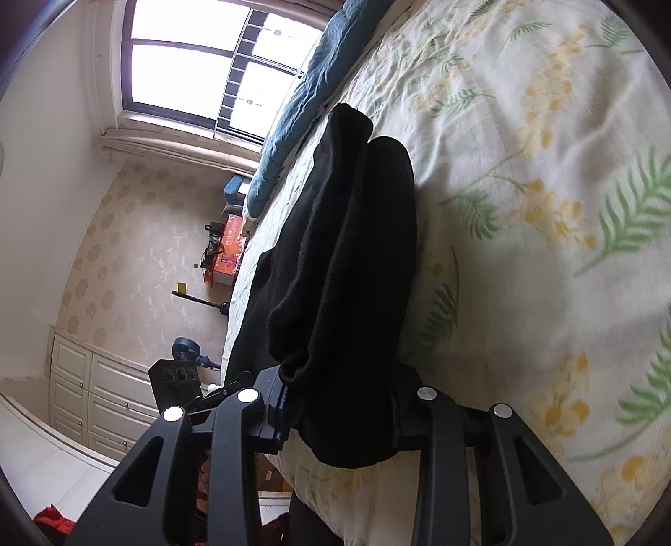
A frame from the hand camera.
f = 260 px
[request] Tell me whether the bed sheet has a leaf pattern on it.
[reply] Yes, green leaves.
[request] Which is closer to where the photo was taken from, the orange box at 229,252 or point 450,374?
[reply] point 450,374
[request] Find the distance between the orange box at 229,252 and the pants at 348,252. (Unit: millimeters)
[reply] 2060
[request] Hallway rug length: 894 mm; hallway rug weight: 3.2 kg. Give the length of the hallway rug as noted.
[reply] 894 mm
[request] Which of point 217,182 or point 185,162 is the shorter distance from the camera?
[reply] point 185,162
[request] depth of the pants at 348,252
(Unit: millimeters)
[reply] 94
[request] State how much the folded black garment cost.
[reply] The photo doesn't show what the black garment cost, so I can't tell.
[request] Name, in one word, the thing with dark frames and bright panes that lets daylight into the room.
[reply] Window
